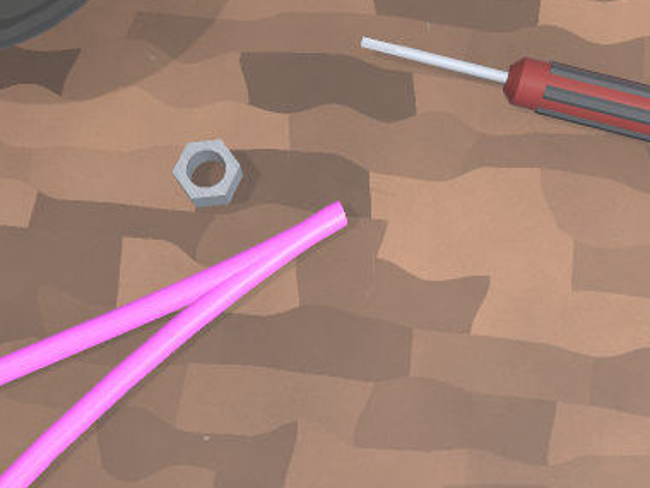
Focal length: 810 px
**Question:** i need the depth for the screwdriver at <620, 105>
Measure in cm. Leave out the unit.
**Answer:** 21.8

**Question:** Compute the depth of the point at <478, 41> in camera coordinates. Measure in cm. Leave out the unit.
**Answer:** 23.8

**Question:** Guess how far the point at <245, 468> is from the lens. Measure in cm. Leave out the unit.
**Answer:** 20.7

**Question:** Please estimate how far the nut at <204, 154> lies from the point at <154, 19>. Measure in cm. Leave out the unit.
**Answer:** 4.8

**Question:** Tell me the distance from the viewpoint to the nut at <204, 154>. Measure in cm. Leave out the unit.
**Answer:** 22.4

